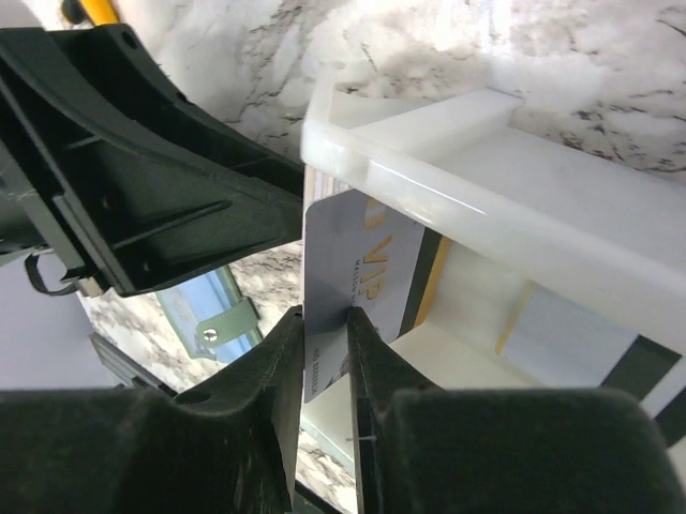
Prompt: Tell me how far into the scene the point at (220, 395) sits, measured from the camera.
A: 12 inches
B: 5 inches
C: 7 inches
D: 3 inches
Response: D

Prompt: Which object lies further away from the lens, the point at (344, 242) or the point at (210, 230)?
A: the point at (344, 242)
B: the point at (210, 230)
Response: B

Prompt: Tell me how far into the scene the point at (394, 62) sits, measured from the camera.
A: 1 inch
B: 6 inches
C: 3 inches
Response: B

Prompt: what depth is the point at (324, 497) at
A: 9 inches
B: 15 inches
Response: B

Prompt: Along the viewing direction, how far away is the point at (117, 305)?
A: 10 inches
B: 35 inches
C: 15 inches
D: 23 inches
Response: D

